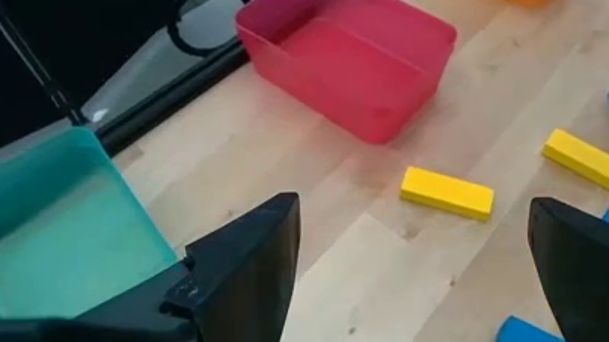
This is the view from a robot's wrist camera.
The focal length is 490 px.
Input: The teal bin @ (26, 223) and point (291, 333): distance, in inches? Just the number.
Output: 9.3
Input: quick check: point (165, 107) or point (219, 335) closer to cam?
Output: point (219, 335)
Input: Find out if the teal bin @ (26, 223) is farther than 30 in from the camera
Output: No.
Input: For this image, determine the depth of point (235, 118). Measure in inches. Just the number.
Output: 18.7
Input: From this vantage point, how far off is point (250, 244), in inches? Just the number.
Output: 3.2
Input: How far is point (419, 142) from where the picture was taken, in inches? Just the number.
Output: 17.5
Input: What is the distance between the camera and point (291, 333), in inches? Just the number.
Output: 14.2
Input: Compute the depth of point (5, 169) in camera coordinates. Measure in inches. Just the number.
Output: 15.5
